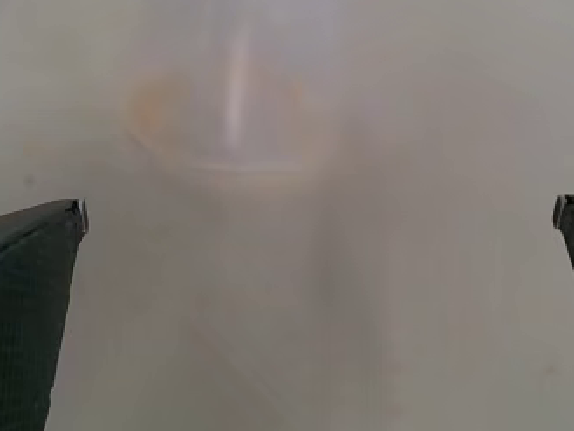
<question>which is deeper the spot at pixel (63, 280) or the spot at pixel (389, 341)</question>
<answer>spot at pixel (389, 341)</answer>
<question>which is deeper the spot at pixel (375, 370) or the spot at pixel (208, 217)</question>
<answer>spot at pixel (208, 217)</answer>
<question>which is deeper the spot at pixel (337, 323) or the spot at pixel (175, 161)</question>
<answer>spot at pixel (175, 161)</answer>
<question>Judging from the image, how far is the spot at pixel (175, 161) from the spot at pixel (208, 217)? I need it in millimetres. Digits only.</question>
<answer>31</answer>
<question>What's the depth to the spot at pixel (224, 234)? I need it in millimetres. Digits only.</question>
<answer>225</answer>
